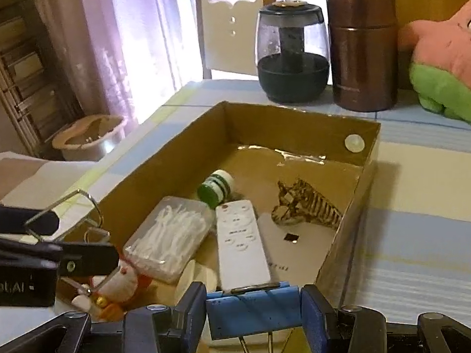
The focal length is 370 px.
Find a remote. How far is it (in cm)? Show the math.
Location: (242, 255)
Edge pixels: (218, 249), (260, 239)
Size in the image = √((260 − 218)² + (249 − 239)²) = 43 px
True size ≈ 3.8 cm
Depth = focal length × true size ÷ size in the image = 370 × 3.8 ÷ 43 = 32.7 cm
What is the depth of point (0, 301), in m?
0.12
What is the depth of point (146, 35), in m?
1.60
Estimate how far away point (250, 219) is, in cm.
36.1
